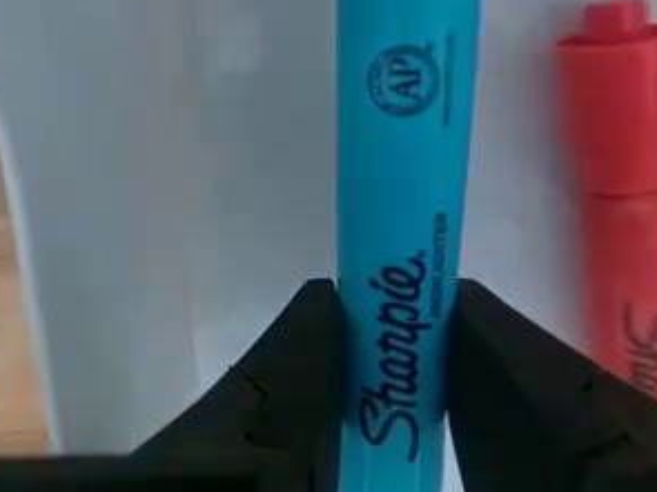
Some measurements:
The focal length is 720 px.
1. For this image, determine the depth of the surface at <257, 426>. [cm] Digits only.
6.5
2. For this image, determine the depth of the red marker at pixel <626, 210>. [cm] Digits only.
11.1
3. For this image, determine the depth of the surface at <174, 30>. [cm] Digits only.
11.3
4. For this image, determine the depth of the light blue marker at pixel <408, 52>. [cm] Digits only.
7.9
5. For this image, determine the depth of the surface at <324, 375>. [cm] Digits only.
7.6
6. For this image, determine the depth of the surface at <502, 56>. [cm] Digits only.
11.5
